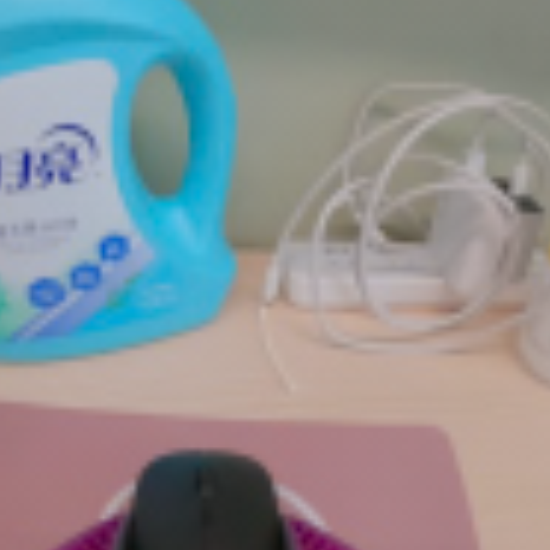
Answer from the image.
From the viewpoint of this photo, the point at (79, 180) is 0.226 meters away.
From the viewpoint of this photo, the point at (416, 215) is 0.381 meters away.
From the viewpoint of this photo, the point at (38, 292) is 0.247 meters away.
